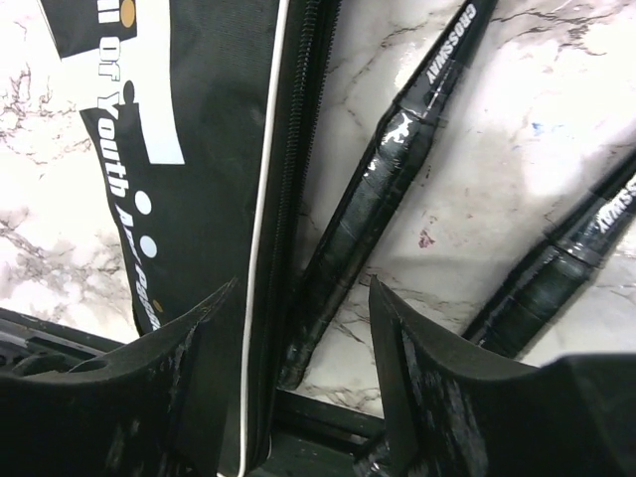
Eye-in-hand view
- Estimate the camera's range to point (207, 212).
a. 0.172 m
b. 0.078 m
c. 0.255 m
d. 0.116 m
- a. 0.172 m
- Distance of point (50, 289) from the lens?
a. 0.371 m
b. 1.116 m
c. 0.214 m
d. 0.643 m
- a. 0.371 m
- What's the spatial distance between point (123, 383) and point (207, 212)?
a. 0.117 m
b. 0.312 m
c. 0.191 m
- a. 0.117 m
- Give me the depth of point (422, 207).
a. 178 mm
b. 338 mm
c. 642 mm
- a. 178 mm
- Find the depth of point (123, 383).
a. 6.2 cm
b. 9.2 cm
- a. 6.2 cm
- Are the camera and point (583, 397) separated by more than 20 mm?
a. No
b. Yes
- b. Yes
